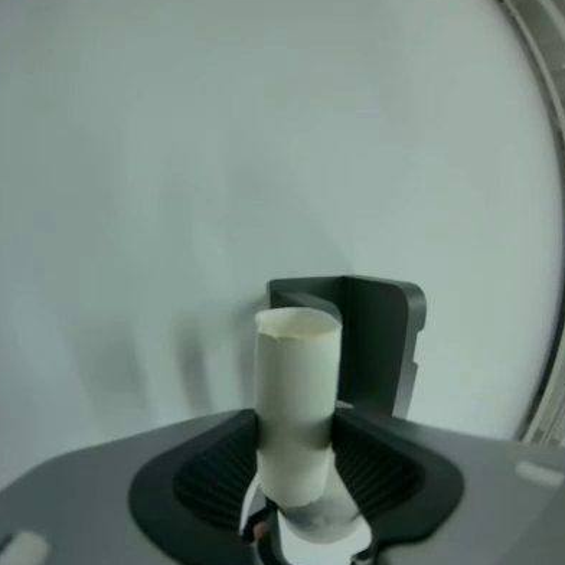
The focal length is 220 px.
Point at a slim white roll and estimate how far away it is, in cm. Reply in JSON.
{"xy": [297, 342], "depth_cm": 7.9}
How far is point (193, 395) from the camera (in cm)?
19.0
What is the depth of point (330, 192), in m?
0.194
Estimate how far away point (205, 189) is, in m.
0.167
